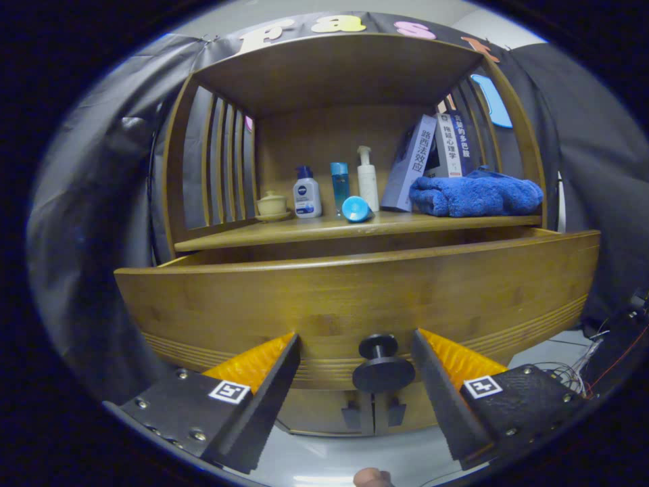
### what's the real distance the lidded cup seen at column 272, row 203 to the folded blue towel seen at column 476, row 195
About 0.421m.

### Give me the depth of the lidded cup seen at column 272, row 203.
About 0.504m.

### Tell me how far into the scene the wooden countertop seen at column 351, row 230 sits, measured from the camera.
About 0.235m.

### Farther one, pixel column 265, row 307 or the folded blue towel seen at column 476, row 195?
The folded blue towel seen at column 476, row 195.

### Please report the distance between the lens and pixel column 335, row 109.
About 0.531m.

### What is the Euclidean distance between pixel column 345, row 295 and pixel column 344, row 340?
About 0.042m.

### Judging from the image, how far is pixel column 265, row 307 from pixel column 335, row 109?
About 0.632m.

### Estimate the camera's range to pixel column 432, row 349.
About 0.103m.

